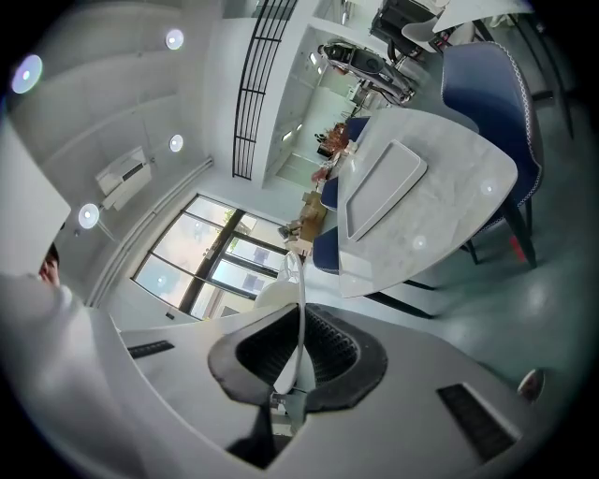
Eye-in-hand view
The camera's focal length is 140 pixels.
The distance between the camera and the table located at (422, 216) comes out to 0.28 m.
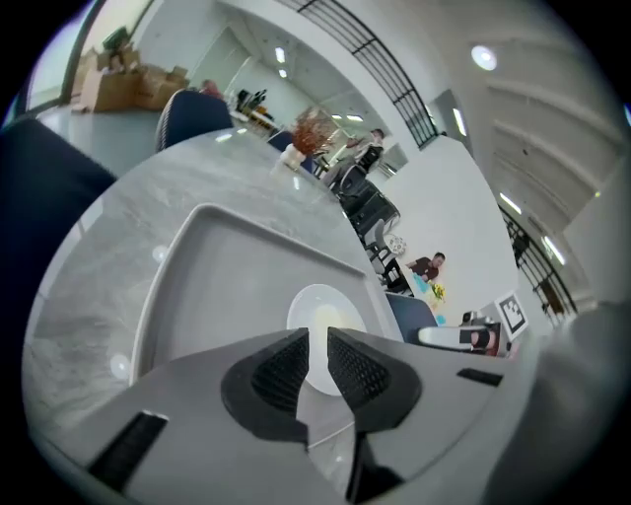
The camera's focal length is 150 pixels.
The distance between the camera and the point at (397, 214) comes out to 2.97 m.
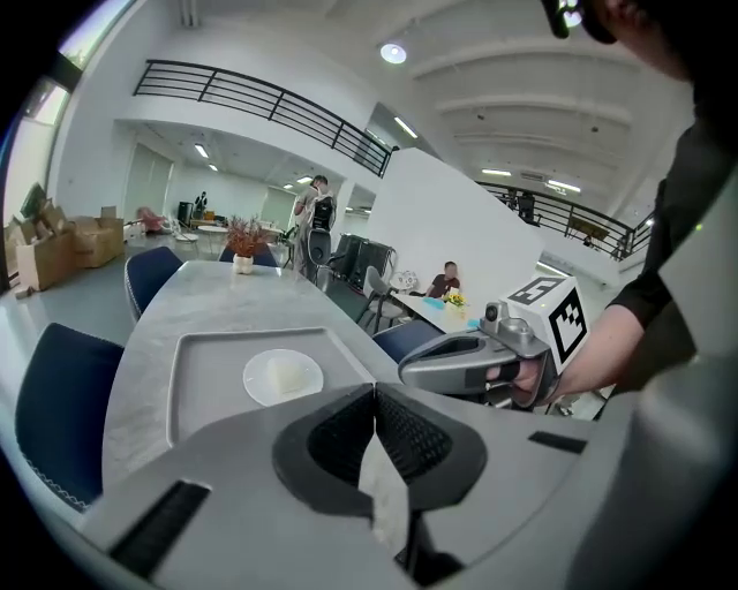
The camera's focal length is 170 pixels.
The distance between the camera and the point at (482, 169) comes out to 5.15 m.
